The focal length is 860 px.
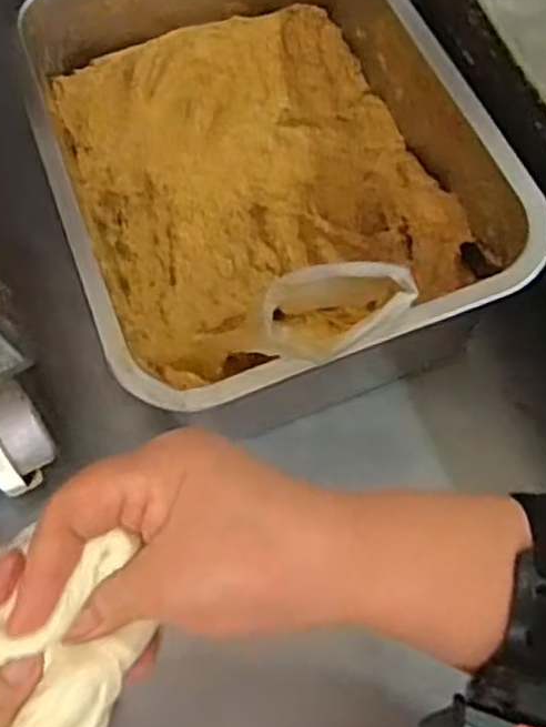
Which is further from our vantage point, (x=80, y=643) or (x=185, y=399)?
(x=185, y=399)

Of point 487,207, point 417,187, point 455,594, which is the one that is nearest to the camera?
point 455,594

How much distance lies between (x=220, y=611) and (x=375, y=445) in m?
0.31

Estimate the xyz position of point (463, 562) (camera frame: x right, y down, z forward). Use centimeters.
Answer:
(6.2, 6.4, 29.7)

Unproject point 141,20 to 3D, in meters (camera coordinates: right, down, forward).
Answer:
(-0.103, -0.268, 0.638)

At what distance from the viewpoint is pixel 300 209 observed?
0.62 metres

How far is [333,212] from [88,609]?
37.7cm

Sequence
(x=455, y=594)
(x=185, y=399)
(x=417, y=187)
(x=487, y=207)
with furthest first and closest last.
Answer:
(x=417, y=187) → (x=487, y=207) → (x=185, y=399) → (x=455, y=594)

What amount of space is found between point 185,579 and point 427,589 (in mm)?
80

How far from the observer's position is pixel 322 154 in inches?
24.35

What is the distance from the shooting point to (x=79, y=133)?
1.993 feet

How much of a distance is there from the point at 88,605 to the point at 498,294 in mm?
274

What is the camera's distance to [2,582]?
313 mm

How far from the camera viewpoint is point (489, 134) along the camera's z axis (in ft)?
1.65

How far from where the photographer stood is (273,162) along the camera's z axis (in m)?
0.63

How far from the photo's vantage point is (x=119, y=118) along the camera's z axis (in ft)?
2.03

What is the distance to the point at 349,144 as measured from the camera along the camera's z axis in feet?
2.04

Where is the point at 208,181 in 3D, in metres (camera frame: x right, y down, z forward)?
(-0.048, -0.135, 0.620)

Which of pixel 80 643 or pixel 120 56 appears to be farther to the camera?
pixel 120 56

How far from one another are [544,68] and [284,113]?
0.19 m

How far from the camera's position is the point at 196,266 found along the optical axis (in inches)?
23.82

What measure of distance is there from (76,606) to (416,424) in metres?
0.34
